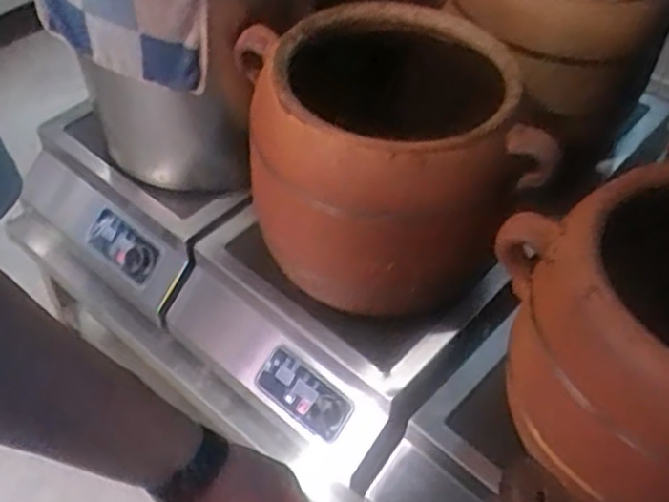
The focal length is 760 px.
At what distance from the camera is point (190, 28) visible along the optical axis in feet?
3.52

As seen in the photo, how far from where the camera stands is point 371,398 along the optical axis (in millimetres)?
1129

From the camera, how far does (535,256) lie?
0.89 m

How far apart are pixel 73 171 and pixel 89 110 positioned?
0.388 ft

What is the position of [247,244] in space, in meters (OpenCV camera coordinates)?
(-0.142, -0.010, 1.246)

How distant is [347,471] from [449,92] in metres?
0.62

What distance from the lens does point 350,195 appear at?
950 millimetres

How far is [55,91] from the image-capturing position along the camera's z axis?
1396mm

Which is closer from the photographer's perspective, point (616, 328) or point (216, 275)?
point (616, 328)

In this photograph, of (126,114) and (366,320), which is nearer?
(366,320)

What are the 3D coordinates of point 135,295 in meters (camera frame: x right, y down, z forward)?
(-0.353, 0.079, 1.361)

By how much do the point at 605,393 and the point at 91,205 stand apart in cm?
99.6

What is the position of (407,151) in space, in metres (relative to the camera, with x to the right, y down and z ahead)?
(0.089, -0.122, 0.936)

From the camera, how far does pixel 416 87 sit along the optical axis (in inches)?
49.80

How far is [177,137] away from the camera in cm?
124.3

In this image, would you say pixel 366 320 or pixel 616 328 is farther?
pixel 366 320

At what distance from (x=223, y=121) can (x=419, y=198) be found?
400 millimetres

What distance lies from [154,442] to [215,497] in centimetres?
6.1

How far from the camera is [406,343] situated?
3.686 feet

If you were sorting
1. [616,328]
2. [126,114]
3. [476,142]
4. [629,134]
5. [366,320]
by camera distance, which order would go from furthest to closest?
[629,134], [126,114], [366,320], [476,142], [616,328]

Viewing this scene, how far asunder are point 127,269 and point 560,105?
809mm

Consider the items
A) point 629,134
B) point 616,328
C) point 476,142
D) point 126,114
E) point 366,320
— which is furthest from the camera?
point 629,134

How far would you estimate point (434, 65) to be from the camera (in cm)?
118.7
